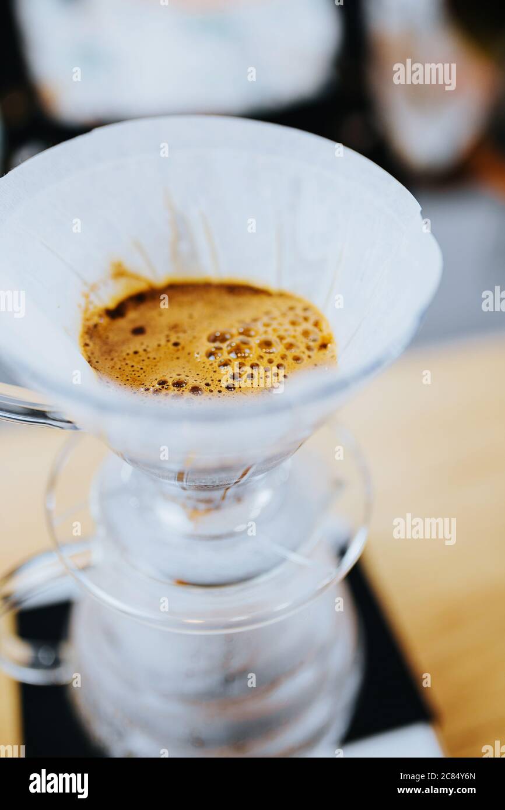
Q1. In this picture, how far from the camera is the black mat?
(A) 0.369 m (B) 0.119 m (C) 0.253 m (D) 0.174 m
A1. A

